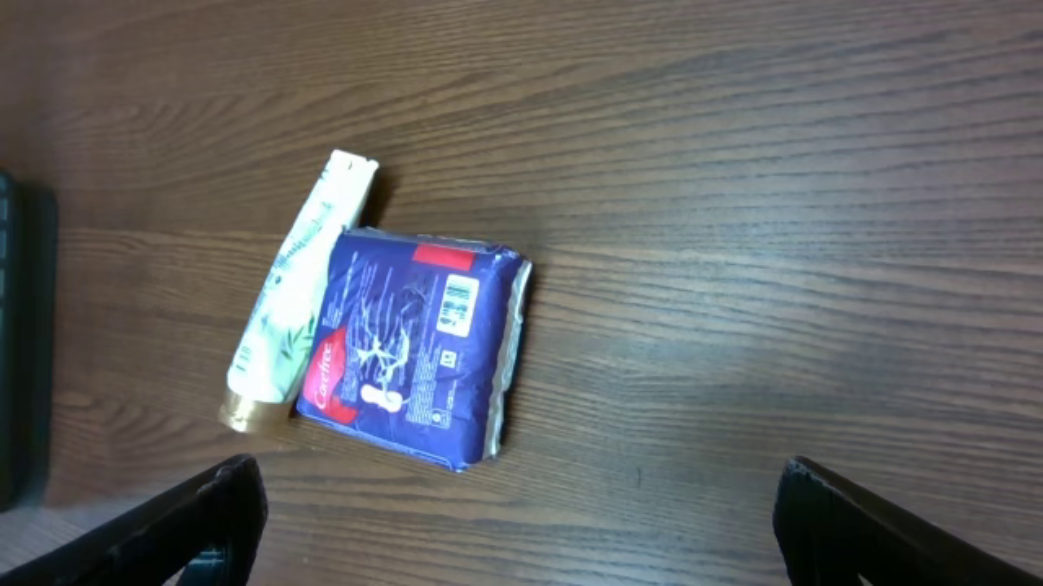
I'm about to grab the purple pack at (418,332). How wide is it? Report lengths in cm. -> 12.5 centimetres
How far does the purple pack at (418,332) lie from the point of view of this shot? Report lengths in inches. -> 11.9 inches
